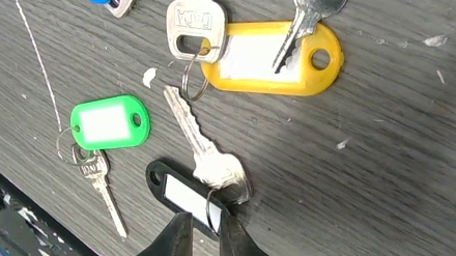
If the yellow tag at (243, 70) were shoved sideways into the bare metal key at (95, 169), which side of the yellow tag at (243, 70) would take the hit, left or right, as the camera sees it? left
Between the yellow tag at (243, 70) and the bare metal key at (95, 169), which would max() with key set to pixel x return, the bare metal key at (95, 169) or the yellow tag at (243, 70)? the yellow tag
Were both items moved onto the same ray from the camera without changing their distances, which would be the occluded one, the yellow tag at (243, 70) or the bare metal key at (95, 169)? the bare metal key
